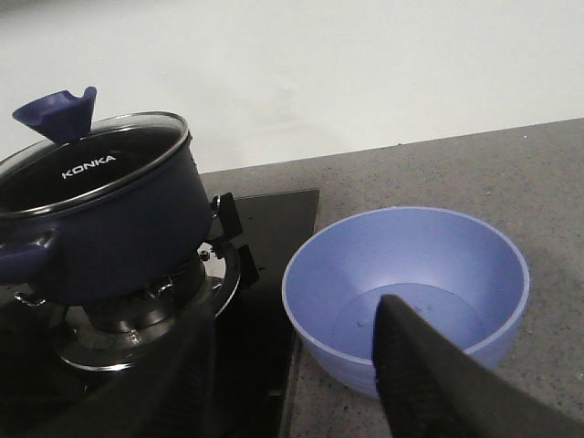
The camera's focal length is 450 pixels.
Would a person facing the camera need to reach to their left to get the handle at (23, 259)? No
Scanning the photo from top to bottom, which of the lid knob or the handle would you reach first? The lid knob
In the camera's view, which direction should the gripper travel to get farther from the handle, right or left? Right
